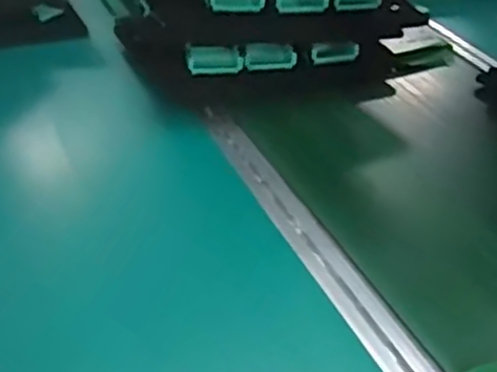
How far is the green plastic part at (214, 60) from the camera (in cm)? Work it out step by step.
Endpoints: (186, 60), (244, 60)
Physical size ≈ 7.6 cm
Size in the image = 244 - 186 = 58 px
Focal length ≈ 690 px
Distance = focal length * physical size / size in the image = 690 * 7.6 / 58 = 90.4 cm
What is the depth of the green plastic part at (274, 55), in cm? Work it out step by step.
Endpoints: (244, 57), (297, 57)
Physical size ≈ 7.1 cm
Size in the image = 297 - 244 = 53 px
Distance = focal length * physical size / size in the image = 690 * 7.1 / 53 = 92.4 cm
